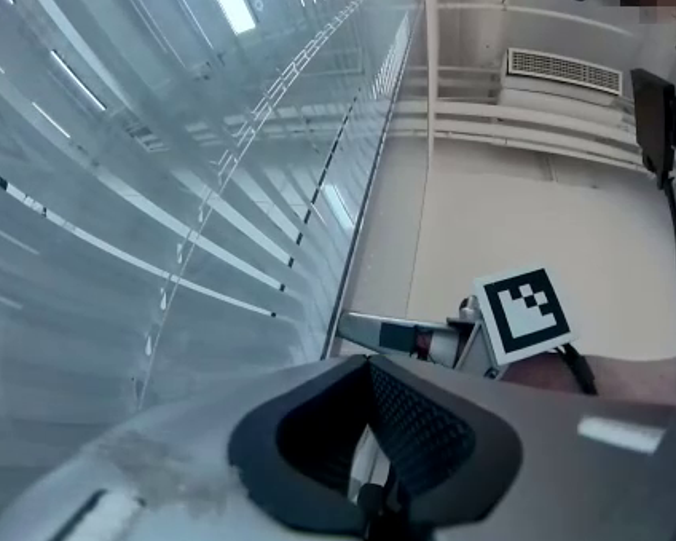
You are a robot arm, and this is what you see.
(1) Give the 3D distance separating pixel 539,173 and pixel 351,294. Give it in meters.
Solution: 2.34
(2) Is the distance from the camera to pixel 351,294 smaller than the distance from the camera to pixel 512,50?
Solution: Yes
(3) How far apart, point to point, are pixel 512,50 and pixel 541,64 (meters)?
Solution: 0.23
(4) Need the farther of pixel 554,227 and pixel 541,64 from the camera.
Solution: pixel 554,227
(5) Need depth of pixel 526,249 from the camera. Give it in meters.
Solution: 1.41
